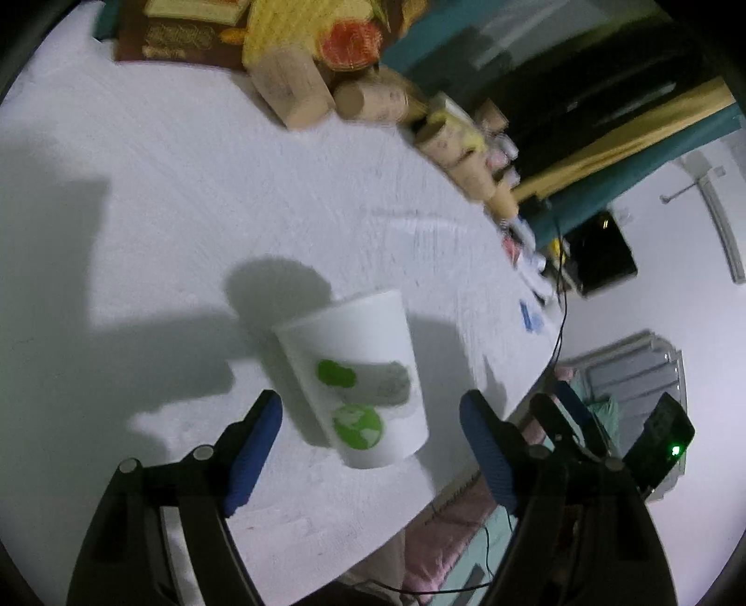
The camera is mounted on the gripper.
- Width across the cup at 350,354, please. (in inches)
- approx. 2.2 inches
